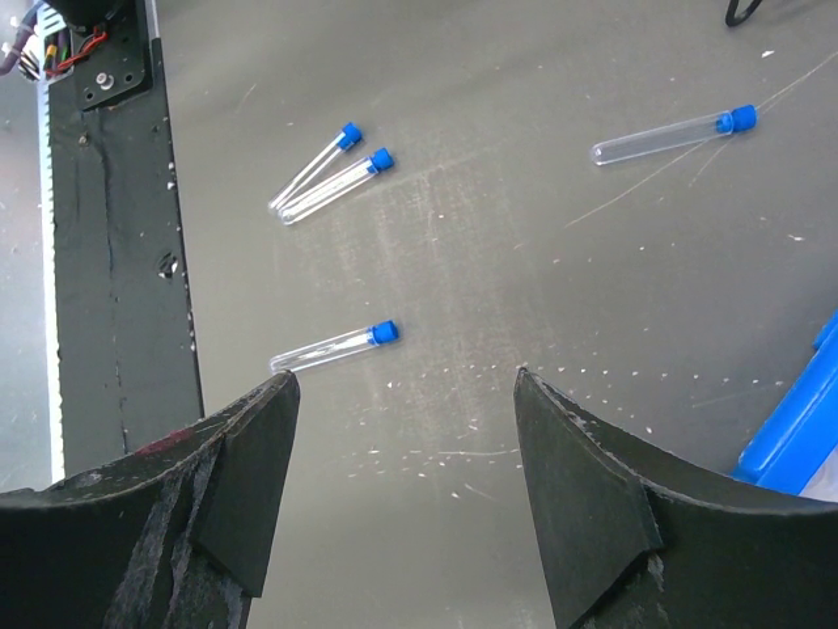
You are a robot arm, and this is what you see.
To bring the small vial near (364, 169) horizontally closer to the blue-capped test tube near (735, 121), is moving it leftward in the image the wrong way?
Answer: yes
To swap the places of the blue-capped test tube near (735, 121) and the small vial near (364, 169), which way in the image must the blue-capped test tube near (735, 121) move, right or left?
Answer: left
